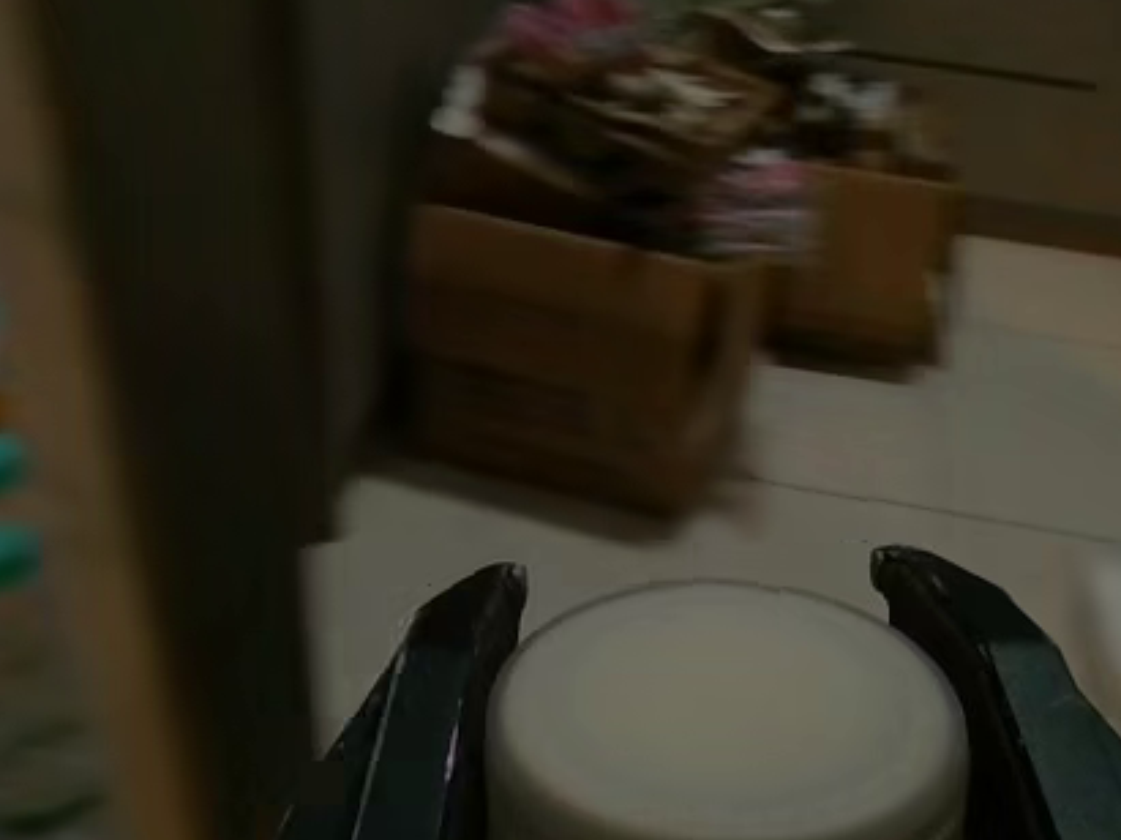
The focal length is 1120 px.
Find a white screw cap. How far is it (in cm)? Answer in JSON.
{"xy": [721, 767], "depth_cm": 7.3}
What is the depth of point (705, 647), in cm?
8.6
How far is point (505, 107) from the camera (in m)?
1.27
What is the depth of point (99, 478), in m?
0.40
